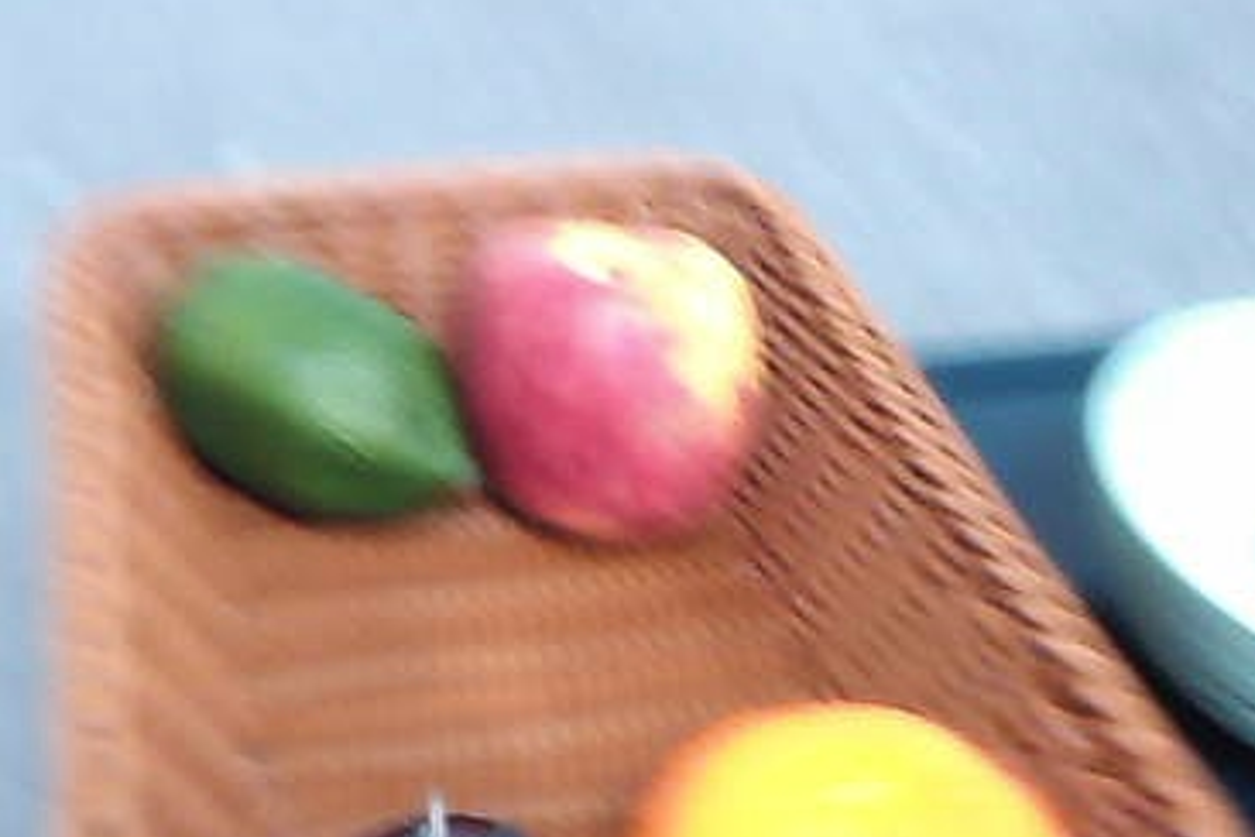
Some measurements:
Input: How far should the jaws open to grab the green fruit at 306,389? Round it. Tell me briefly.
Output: The green fruit at 306,389 is roughly 0.05 m across.
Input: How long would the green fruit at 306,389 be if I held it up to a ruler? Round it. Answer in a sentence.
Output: Based on the photo, the length of the green fruit at 306,389 is estimated at 0.08 m.
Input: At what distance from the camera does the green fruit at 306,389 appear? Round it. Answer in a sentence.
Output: The green fruit at 306,389 appears at a camera distance of 0.36 m.
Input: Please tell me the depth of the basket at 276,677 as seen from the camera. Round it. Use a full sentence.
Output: The distance from the camera to the basket at 276,677 comes out to 0.36 m.
